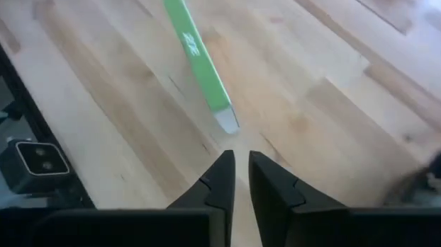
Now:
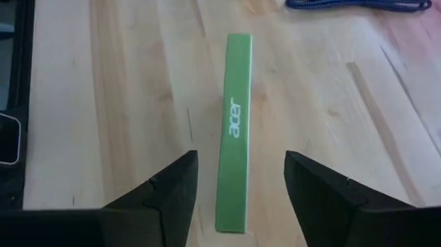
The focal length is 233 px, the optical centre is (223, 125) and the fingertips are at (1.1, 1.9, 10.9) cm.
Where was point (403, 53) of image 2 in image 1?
out of view
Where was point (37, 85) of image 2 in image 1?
[49, 116]
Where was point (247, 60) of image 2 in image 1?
[181, 5]
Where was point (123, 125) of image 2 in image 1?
[128, 111]
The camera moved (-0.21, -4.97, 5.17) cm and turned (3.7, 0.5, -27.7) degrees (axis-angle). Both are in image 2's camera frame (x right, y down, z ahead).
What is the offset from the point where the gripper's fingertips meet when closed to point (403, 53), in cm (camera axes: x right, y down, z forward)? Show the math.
Same point in image 1: out of view, so can't triangulate
Depth ≈ 23.9 cm
Right of the camera ≈ 18.7 cm
Down from the camera ≈ -7.5 cm
Offset = (right, down, depth) - fingertips = (18.7, -7.5, 23.9) - (1.1, 1.9, 10.9) = (17.6, -9.4, 13.0) cm
Between the fingers? no
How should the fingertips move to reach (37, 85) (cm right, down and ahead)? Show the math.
Same point in image 1: (49, 116)
Lens distortion: small
Corrected for the turn = (49, 116) rotated by (-3.7, -0.5, 27.7) degrees = (68, 51)
Shift in y = 51 - 85 = -34 px
Pixels from centre = 51 - 125 = -74 px
Depth = (focal length × move down - pixels from centre × move ahead) / shift = (233 × (-4.97) - (-74) × 5.17) / (-34) = (-1158.01 - (-382.58)) / (-34) = -775.43 / (-34) = 22.8 cm
Right of the camera ≈ -18.5 cm
Down from the camera ≈ -3.9 cm
Offset = (right, down, depth) - fingertips = (-18.5, -3.9, 22.8) - (1.1, 1.9, 10.9) = (-19.6, -5.8, 11.9) cm
Between the fingers? no
